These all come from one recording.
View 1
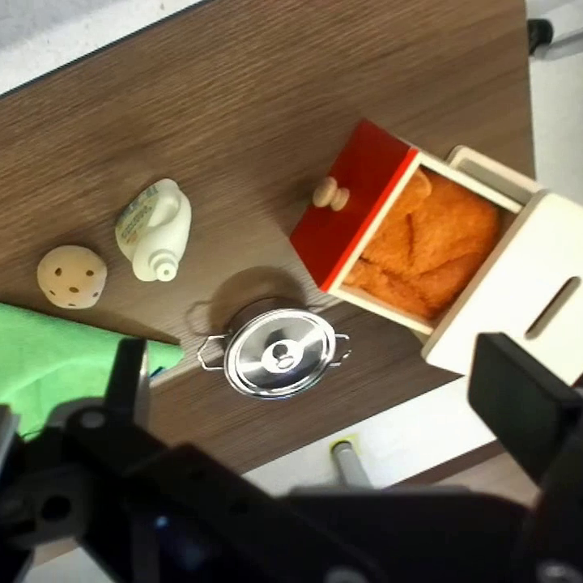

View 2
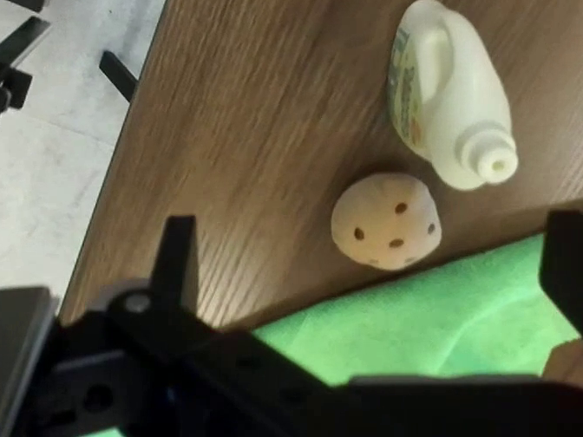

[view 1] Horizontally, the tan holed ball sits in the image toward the left.
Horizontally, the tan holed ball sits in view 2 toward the right.
